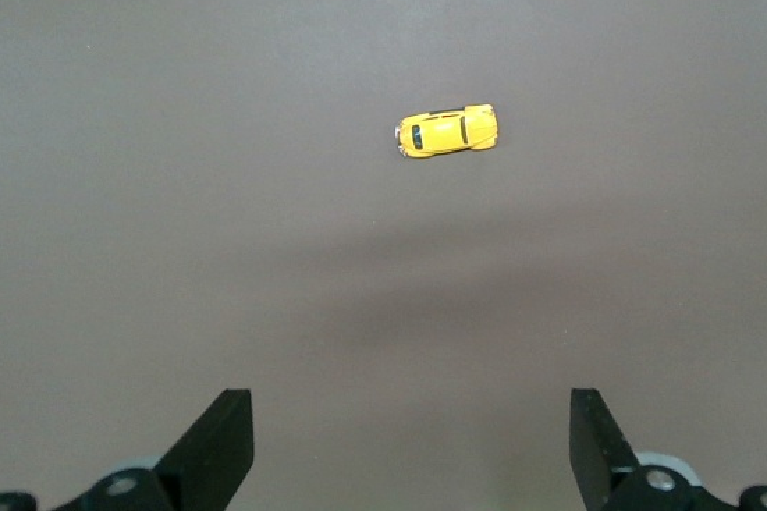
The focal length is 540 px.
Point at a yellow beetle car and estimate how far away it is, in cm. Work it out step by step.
Location: (447, 131)
Endpoints: (395, 137), (498, 124)
Size in pixels = √((498 - 395)² + (137 - 124)²) = 104 px
Physical size ≈ 11.1 cm
Distance = focal length × physical size / size in pixels = 540 × 11.1 / 104 = 57.6 cm
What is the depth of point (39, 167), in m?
0.587
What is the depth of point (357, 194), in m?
0.607
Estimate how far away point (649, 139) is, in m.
0.607
